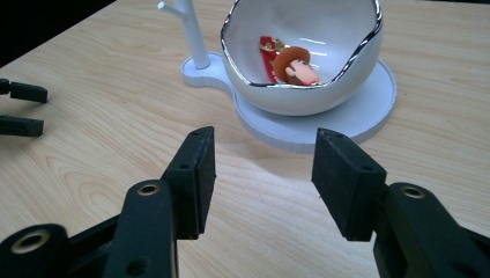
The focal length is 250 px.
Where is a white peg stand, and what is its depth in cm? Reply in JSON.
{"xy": [356, 118], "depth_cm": 23.1}
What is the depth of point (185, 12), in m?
0.270
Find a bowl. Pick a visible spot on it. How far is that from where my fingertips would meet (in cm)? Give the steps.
Where the fingertips would meet: at (264, 153), depth: about 11.2 cm
Bowl: at (334, 27), depth: about 24.4 cm
Ahead = object depth - fingertip depth = 24.4 - 11.2 = 13.2 cm
Right of the fingertips: about 7.9 cm
Down from the fingertips: about -11.5 cm
Total distance = sqrt(ahead^2 + right^2 + down^2) = sqrt(13.2^2 + 7.9^2 + (-11.5)^2) = 19.2 cm
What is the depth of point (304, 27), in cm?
26.2
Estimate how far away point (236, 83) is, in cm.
21.9
